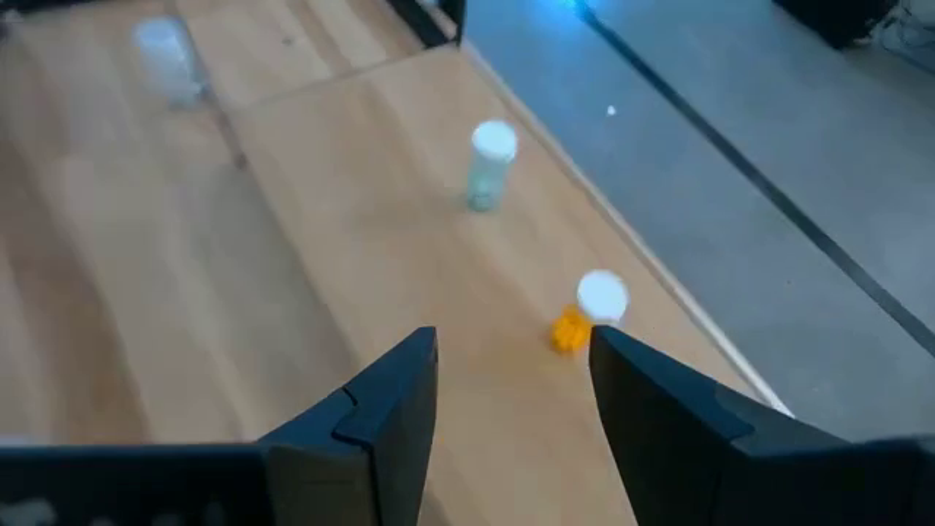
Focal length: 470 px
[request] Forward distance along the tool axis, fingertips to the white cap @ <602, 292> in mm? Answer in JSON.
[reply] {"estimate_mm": 122}
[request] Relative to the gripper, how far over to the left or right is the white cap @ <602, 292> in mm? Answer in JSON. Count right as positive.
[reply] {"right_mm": 52}
